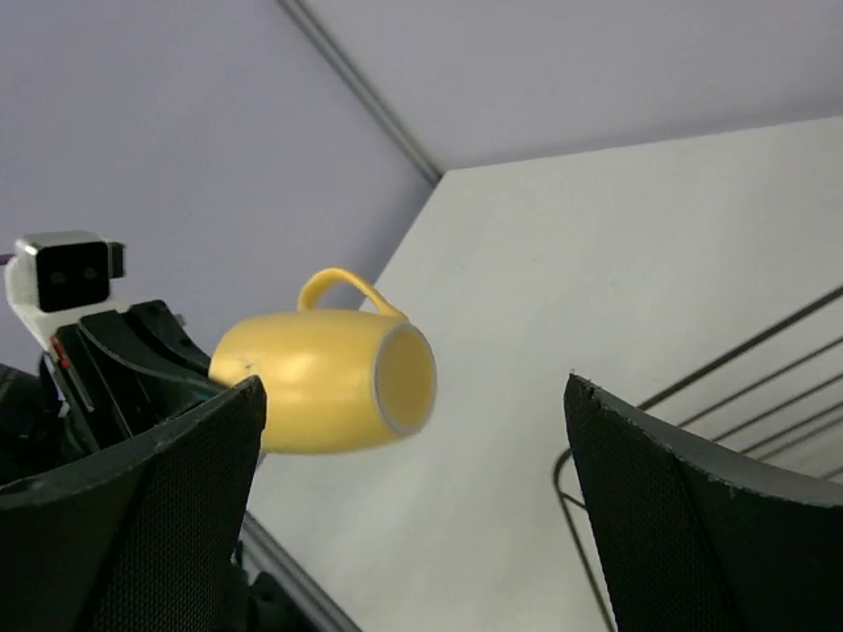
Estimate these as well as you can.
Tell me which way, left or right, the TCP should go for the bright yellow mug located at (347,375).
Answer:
Left
